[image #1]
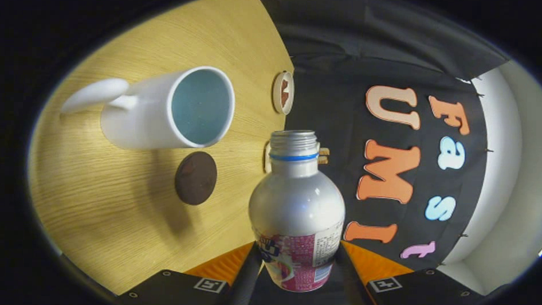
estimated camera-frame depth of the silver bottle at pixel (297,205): 9.9 centimeters.
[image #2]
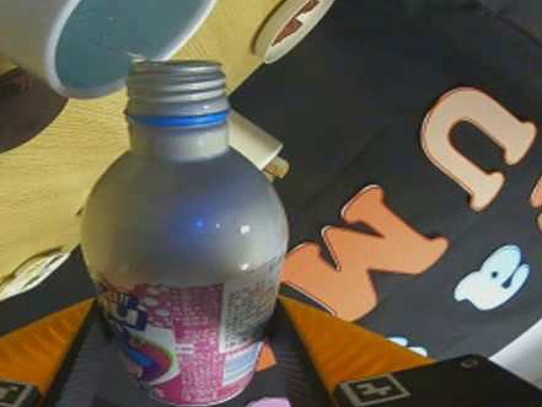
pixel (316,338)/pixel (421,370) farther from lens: Pixel (316,338).
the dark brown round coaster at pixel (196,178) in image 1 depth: 27.2 centimeters.
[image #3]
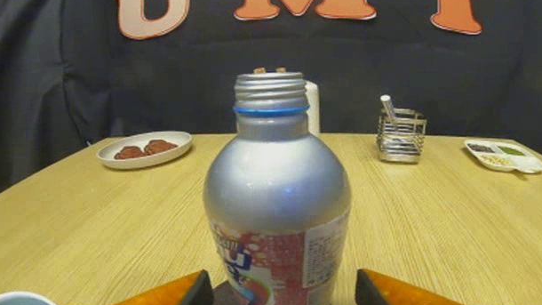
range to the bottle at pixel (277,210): 11.2 centimeters.
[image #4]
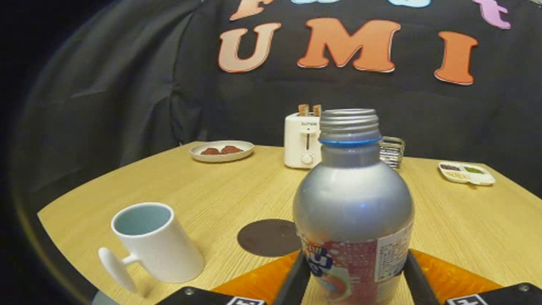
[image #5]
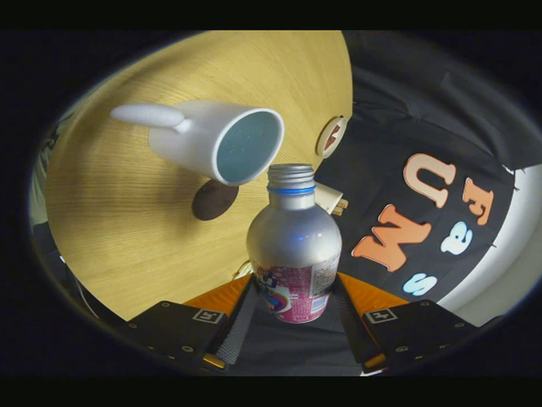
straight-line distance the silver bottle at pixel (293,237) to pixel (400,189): 75.3 centimeters.
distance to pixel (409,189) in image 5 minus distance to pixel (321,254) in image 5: 50.9 centimeters.
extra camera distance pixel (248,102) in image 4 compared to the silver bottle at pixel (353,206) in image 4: 92.0 centimeters.
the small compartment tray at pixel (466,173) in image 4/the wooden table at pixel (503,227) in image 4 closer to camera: The wooden table.
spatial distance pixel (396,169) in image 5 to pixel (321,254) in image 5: 74.9 centimeters.
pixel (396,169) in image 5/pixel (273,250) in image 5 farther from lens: Pixel (396,169) in image 5.
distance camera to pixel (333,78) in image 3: 73.6 centimeters.
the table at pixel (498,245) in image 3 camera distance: 22.5 centimeters.
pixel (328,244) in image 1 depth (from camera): 10.4 centimeters.
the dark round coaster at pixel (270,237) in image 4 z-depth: 31.2 centimeters.
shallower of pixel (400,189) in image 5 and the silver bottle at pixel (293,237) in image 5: The silver bottle at pixel (293,237) in image 5.
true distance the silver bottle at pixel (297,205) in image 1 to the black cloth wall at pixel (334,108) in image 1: 80.2 centimeters.
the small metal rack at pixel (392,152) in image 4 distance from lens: 56.0 centimeters.
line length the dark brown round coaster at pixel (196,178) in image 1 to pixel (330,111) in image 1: 70.9 centimeters.
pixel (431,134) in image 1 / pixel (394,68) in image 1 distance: 45.0 centimeters.
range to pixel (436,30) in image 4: 61.1 centimeters.
